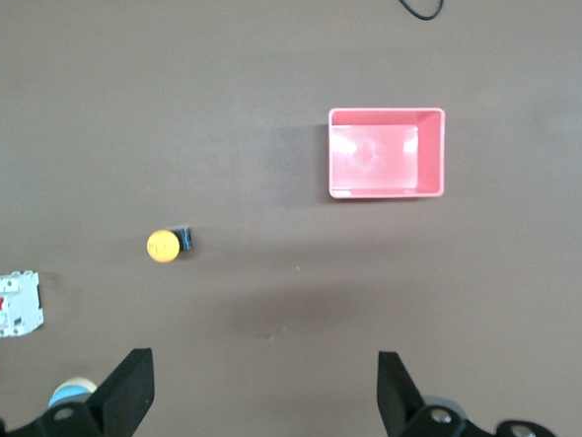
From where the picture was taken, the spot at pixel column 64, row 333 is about 54.4 centimeters away.
